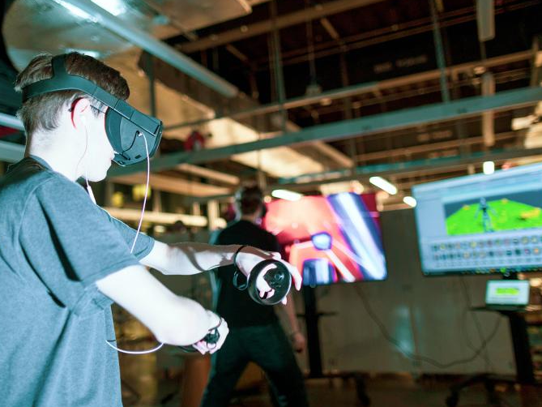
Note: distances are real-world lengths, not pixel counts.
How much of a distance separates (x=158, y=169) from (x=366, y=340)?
2566 mm

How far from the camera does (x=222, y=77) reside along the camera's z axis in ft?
19.6

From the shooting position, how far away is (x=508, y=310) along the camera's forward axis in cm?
281

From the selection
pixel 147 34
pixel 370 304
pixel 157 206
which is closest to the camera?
pixel 147 34

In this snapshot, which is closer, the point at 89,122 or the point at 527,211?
the point at 89,122

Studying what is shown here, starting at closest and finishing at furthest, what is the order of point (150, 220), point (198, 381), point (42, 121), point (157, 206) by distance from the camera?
point (42, 121), point (198, 381), point (150, 220), point (157, 206)

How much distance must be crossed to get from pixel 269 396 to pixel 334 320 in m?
0.93

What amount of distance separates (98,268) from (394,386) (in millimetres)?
3666

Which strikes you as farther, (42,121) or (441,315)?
(441,315)

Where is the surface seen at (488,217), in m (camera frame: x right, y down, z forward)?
(1.45, 0.10, 2.93)

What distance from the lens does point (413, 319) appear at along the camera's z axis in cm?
388

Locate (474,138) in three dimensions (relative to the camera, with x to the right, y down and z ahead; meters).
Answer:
(4.27, -1.37, 9.20)

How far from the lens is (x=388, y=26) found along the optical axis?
18.3 feet

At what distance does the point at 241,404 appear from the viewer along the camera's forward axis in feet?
11.5

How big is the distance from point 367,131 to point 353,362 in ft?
6.88

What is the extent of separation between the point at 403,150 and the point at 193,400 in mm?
7609

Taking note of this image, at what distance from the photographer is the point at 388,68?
217 inches

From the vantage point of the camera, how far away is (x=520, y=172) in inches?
110

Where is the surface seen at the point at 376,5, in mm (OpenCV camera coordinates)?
(1244, -2340, 5186)

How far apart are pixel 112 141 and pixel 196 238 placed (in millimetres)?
3889

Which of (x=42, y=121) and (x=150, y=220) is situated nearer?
(x=42, y=121)

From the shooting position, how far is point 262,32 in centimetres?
516

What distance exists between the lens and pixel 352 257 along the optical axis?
133 inches
